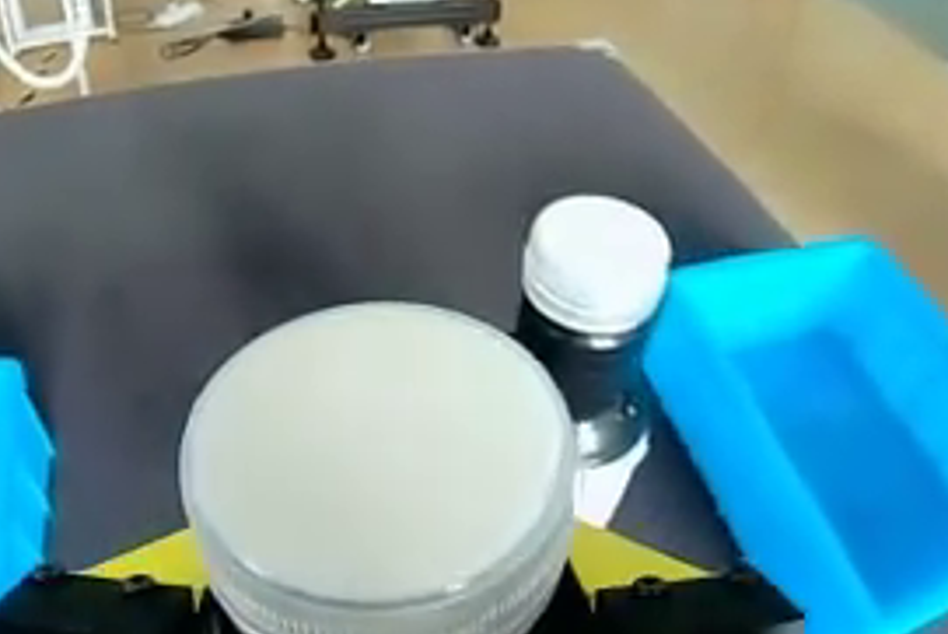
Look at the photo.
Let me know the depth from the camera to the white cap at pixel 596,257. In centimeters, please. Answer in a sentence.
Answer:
Relative to the camera, the white cap at pixel 596,257 sits at a depth of 19.7 cm.
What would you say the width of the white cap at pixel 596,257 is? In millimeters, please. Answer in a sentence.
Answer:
The breadth of the white cap at pixel 596,257 is about 40 mm.
